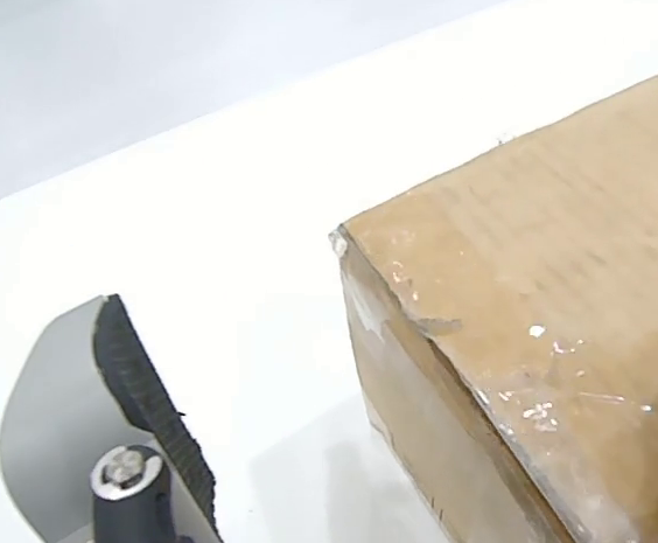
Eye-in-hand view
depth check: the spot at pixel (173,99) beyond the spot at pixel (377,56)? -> Yes.
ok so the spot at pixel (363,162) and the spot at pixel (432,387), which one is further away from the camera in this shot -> The spot at pixel (363,162).
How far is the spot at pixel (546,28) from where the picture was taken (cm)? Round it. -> 46 cm.
